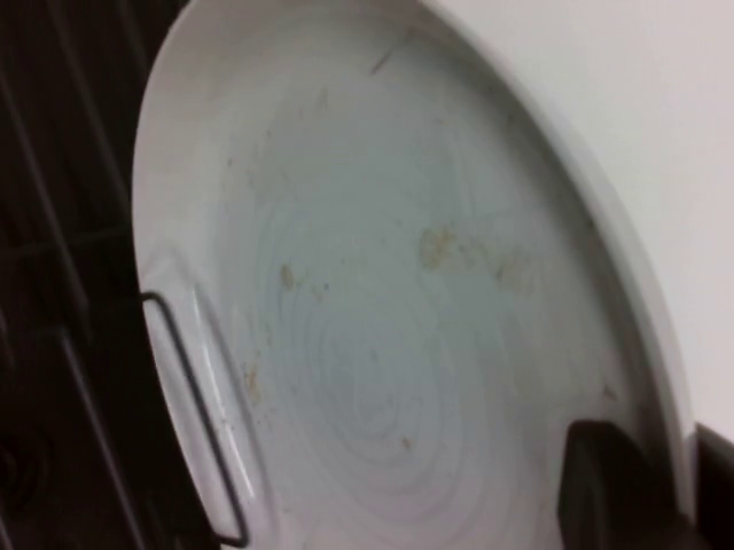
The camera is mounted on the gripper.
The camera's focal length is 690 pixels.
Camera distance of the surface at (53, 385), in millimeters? 270 mm
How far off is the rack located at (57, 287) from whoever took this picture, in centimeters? 27.4 cm
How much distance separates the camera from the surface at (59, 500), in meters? 0.268 m
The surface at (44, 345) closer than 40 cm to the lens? Yep
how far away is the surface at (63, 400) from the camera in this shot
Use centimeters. 27.2 cm
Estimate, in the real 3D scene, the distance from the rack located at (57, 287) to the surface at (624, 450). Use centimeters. 23.4 cm
